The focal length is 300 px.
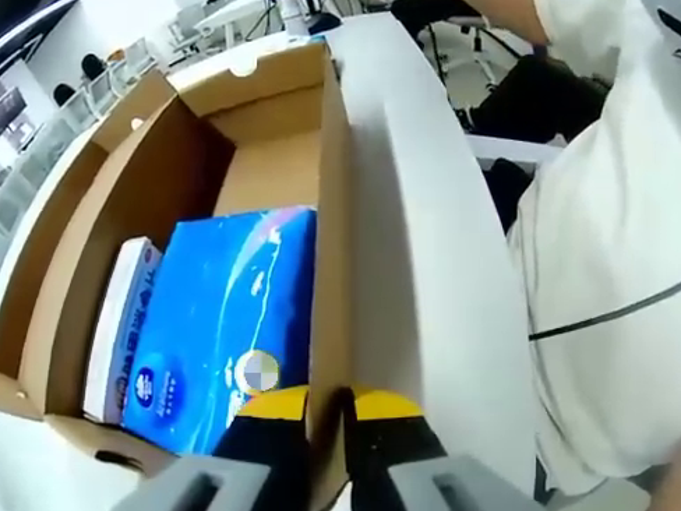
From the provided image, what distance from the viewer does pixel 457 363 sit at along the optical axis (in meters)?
0.15

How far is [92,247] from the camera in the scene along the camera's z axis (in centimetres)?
13.9

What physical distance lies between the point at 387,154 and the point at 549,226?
0.15 meters

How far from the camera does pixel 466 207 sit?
202mm

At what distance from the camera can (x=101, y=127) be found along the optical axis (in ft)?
0.79

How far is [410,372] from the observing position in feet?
0.51

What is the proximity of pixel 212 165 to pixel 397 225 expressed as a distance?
197 millimetres

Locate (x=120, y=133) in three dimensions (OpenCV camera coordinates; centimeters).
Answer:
(-25.9, -14.8, 25.5)

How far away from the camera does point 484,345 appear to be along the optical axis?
152 mm

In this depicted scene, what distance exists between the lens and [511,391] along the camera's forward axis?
134 millimetres

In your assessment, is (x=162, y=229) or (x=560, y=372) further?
(x=162, y=229)

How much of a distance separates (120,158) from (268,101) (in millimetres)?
149

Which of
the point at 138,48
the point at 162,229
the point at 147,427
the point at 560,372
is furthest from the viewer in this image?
the point at 138,48

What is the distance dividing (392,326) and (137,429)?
157 millimetres

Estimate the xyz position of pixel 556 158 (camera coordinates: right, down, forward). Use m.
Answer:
(0.206, -0.092, 0.213)

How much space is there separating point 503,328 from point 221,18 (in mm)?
2101

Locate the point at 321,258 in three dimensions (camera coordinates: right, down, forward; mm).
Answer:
(-7, 1, 109)

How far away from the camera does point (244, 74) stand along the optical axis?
21.9 centimetres

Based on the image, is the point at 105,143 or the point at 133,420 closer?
the point at 133,420

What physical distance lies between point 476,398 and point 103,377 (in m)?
0.21

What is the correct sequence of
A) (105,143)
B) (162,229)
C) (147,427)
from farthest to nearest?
(105,143) → (162,229) → (147,427)

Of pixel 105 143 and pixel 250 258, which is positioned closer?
pixel 250 258

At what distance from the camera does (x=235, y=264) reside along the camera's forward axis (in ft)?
0.46
